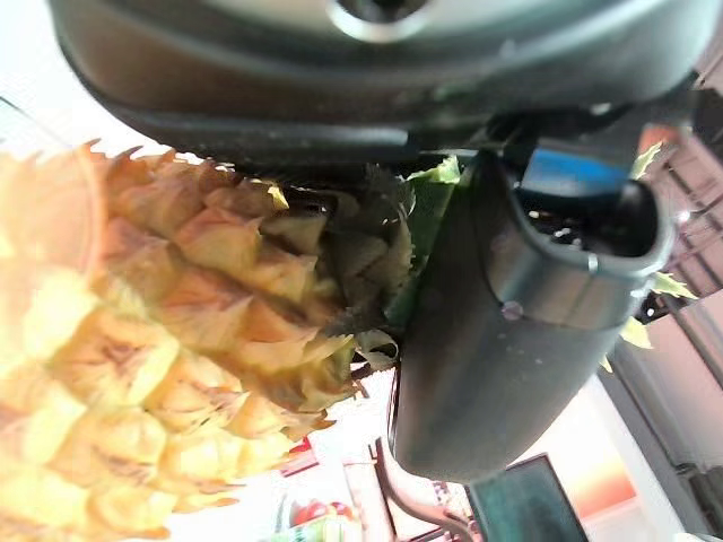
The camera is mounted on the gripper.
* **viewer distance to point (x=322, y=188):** 0.086 metres
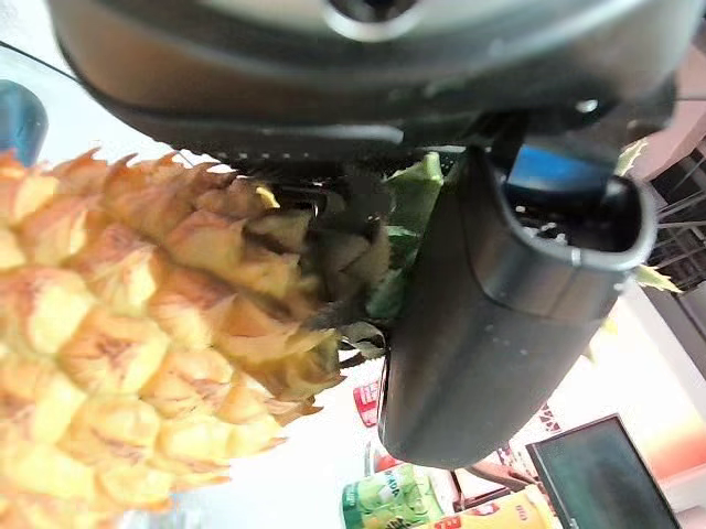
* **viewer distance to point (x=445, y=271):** 0.062 metres
